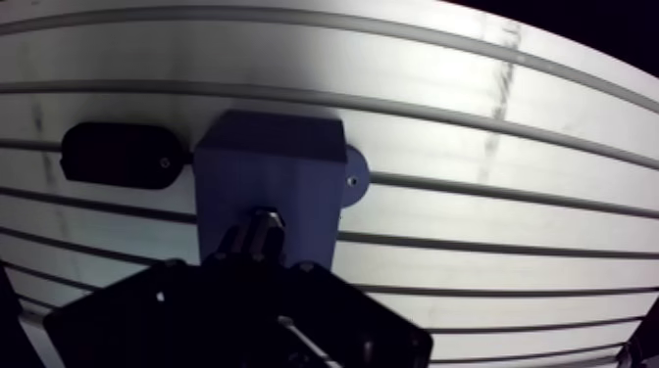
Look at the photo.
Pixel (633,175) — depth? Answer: Approximately 24.9 cm
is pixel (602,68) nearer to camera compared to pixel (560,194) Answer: Yes
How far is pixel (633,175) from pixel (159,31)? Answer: Approximately 39.0 cm
